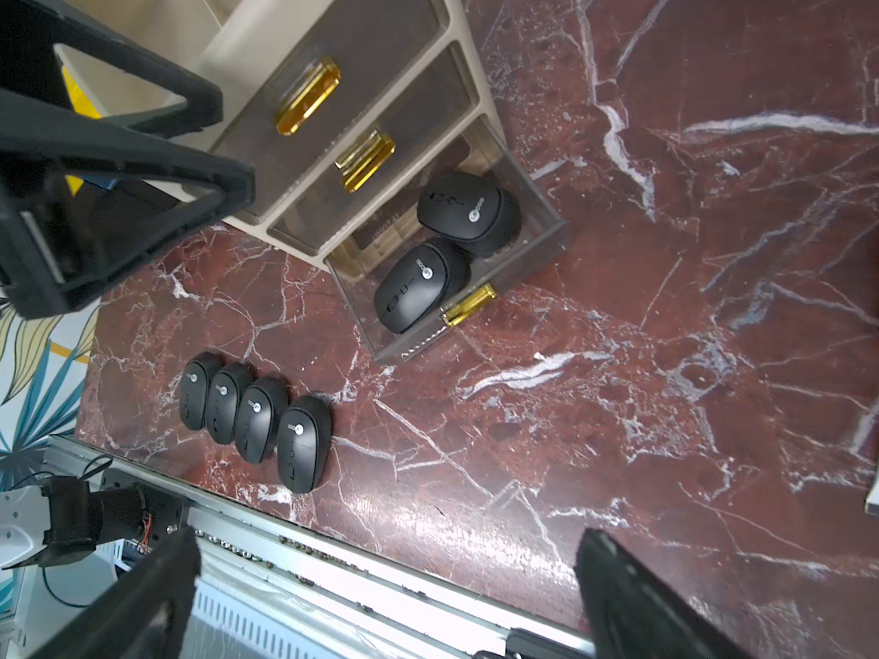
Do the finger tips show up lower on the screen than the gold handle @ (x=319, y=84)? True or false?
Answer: True.
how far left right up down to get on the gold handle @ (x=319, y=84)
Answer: Left by 4.1 cm, then up by 10.5 cm.
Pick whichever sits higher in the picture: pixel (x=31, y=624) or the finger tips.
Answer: The finger tips.
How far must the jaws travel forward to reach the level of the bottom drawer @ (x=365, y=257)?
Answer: About 37.3 cm.
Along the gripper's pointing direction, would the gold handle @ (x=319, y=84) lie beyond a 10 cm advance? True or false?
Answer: True.
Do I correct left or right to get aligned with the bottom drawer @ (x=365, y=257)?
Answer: Left.
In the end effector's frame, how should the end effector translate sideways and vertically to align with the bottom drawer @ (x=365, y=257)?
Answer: Left by 2.5 cm, then down by 4.5 cm.
